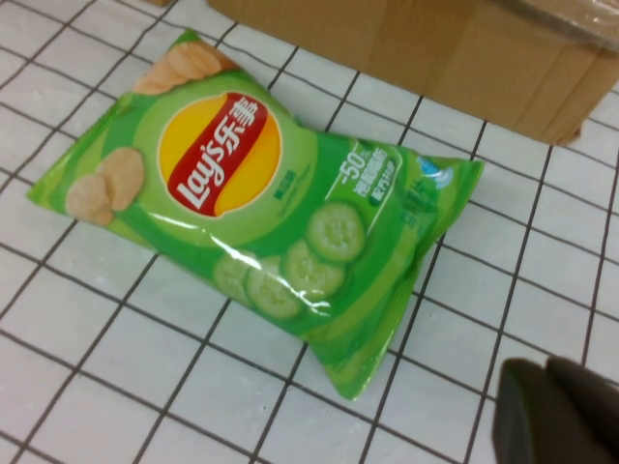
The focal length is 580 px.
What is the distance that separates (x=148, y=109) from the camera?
0.993 feet

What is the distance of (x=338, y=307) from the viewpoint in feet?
0.908

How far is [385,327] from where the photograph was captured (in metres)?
0.288

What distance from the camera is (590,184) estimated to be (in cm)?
39.9

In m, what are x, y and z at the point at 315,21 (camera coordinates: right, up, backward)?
(0.005, 0.150, -0.395)

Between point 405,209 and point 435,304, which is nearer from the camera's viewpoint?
point 405,209

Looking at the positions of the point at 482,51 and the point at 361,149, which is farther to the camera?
the point at 482,51

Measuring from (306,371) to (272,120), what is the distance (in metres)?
0.129

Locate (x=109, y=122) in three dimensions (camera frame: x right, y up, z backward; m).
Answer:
(-0.103, 0.064, -0.307)

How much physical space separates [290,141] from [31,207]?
0.153 m

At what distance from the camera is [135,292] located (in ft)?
1.022

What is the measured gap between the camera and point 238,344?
0.306m

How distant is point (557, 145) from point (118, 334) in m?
0.314

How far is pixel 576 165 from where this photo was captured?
16.00 inches

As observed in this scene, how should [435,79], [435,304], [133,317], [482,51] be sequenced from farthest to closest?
1. [435,79]
2. [482,51]
3. [435,304]
4. [133,317]

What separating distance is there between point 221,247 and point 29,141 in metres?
0.153

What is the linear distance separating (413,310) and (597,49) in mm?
182

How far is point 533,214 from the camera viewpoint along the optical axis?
379mm

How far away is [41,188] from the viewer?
0.311 metres

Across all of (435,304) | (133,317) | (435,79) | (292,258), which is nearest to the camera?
(292,258)

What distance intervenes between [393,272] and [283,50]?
21.0 centimetres

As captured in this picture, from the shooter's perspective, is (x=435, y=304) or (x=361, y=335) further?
(x=435, y=304)

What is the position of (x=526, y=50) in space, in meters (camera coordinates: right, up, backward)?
(0.131, 0.116, -0.353)
